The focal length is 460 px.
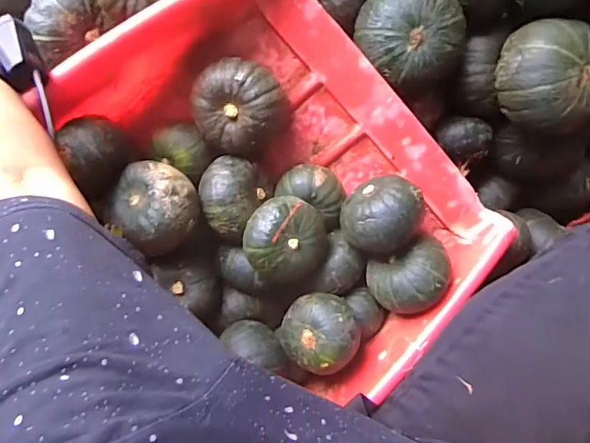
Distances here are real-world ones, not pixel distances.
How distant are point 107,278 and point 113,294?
0.011 m

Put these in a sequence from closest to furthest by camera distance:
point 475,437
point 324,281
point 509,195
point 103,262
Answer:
point 103,262 → point 475,437 → point 324,281 → point 509,195

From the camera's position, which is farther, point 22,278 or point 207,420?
point 22,278

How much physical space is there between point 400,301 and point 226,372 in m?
0.272

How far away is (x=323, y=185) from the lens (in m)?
0.501

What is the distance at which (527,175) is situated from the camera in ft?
1.974

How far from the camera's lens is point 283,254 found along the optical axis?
1.528ft

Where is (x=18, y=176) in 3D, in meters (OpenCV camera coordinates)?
(-0.181, -0.029, 0.300)

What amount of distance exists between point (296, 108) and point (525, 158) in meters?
0.295

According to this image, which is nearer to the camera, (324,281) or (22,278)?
(22,278)

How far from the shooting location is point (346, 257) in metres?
0.509

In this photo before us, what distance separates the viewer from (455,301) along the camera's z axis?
490 mm

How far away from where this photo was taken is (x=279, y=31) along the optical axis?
477 mm

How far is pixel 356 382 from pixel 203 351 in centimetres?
29.3

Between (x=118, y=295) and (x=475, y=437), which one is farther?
(x=475, y=437)

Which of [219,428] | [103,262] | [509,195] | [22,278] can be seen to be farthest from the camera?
[509,195]

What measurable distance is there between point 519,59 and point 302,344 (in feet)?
1.201

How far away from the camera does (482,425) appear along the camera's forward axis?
410mm

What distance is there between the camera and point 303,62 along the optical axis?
1.602 feet

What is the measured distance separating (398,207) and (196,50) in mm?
271

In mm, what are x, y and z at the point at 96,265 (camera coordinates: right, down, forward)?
(-113, 25, 262)

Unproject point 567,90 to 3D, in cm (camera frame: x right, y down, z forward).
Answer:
(27.2, -13.1, 46.0)

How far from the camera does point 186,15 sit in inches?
16.88
